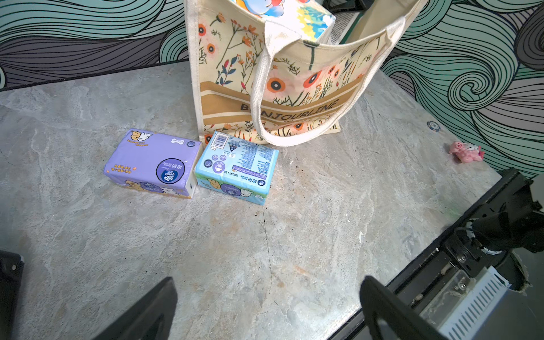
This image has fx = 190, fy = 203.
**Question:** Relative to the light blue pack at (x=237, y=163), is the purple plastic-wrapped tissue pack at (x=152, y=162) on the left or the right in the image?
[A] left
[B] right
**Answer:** A

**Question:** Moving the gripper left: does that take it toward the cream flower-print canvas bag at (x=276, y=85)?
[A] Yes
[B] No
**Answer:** B

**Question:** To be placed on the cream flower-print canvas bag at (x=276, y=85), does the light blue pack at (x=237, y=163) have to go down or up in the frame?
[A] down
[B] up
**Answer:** B

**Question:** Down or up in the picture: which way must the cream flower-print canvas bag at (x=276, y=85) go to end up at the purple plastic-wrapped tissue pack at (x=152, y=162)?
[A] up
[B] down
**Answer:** B

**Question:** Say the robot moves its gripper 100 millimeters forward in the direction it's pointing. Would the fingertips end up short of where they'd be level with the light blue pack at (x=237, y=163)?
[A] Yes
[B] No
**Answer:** A

